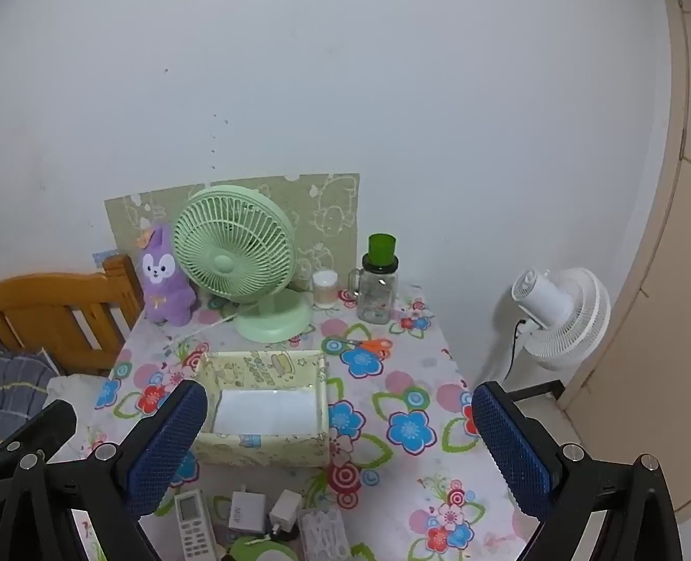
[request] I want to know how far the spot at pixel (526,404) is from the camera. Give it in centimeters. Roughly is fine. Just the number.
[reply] 127
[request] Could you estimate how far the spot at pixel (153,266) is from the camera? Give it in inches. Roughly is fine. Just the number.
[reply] 24
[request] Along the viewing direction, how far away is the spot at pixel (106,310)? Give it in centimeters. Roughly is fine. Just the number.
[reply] 71
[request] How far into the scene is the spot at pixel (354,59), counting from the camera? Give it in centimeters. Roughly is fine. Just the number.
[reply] 51
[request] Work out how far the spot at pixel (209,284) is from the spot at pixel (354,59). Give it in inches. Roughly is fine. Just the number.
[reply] 20
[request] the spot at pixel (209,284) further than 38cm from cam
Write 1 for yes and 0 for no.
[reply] 1
